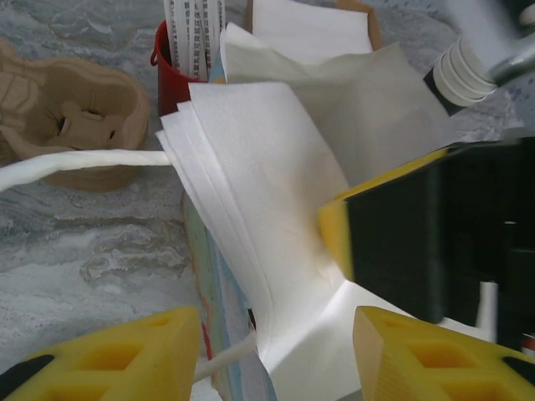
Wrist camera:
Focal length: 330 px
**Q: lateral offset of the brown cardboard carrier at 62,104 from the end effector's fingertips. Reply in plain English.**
The left/right displacement of the brown cardboard carrier at 62,104 relative to the tool tip is 8.1 inches left.

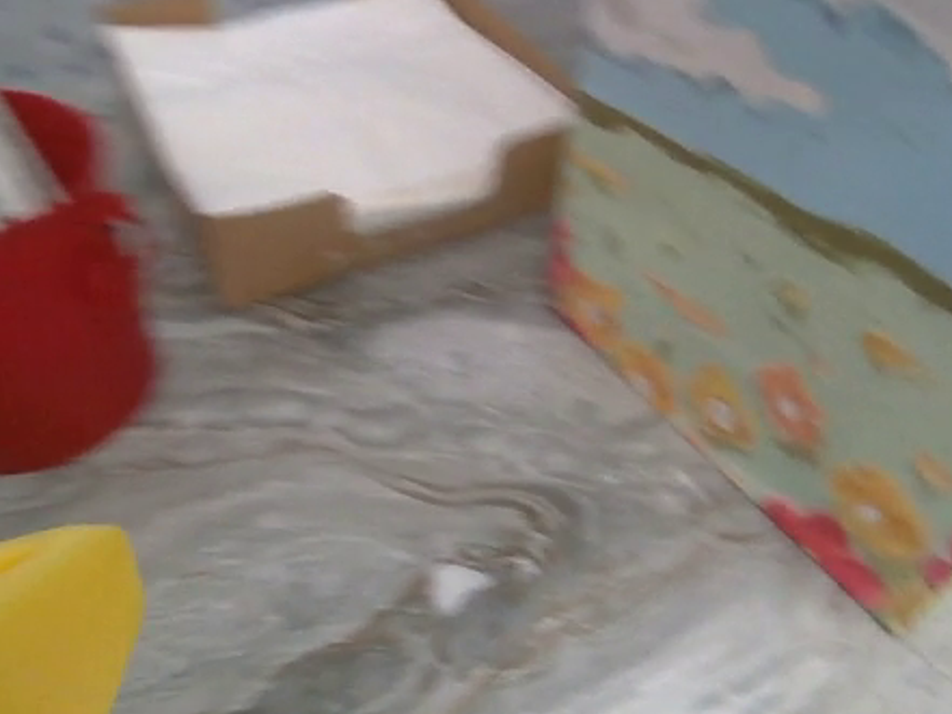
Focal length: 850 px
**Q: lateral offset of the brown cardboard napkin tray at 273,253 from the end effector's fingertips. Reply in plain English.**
The left/right displacement of the brown cardboard napkin tray at 273,253 relative to the tool tip is 5.1 inches left.

